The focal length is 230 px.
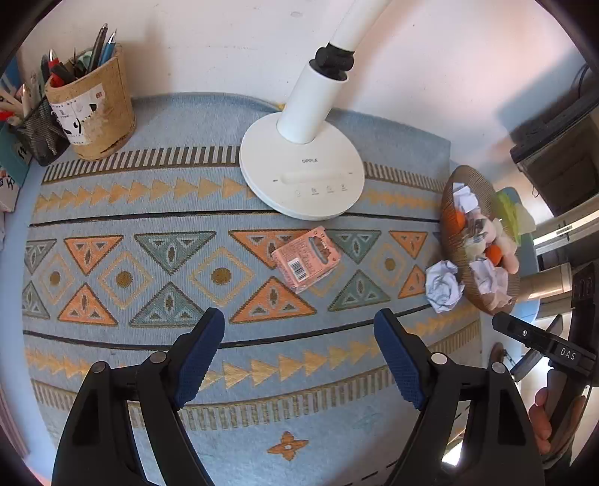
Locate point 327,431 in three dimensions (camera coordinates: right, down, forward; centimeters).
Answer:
(3.2, 19.7, 19.1)

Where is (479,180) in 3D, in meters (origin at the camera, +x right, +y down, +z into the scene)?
(0.352, -0.136, 0.324)

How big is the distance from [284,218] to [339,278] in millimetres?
87

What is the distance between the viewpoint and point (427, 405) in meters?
0.049

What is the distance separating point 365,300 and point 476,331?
27.4 centimetres

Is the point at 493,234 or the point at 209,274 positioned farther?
the point at 493,234

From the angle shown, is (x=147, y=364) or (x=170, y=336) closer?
(x=147, y=364)

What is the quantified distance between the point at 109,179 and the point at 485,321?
0.637 meters

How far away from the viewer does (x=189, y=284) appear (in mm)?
193

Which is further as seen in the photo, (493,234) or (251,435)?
(493,234)

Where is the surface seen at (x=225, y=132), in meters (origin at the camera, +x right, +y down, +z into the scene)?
(-0.088, -0.144, 0.245)

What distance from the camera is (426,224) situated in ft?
1.042

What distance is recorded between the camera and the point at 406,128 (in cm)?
33.0

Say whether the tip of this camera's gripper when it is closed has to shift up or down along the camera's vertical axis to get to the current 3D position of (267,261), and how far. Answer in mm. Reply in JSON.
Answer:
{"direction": "up", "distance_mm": 24}

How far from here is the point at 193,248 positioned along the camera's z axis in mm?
203

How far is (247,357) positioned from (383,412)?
7.24 inches

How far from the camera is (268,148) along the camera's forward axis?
239mm

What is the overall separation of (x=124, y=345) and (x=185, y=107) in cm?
28.8

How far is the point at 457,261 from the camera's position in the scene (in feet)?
0.809

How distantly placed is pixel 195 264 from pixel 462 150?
553mm

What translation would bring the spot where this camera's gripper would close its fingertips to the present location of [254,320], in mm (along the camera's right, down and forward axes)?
(-39, 30, 74)

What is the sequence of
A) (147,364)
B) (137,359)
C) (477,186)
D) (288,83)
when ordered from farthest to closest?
(477,186)
(288,83)
(137,359)
(147,364)

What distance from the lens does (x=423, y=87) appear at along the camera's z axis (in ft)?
0.779

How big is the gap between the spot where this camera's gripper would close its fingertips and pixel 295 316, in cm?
9.2

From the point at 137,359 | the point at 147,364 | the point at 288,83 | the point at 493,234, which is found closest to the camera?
the point at 147,364

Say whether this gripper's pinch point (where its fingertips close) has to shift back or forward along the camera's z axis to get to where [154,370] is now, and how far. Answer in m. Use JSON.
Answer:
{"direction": "back", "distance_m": 0.069}

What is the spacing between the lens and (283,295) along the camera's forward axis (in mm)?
219
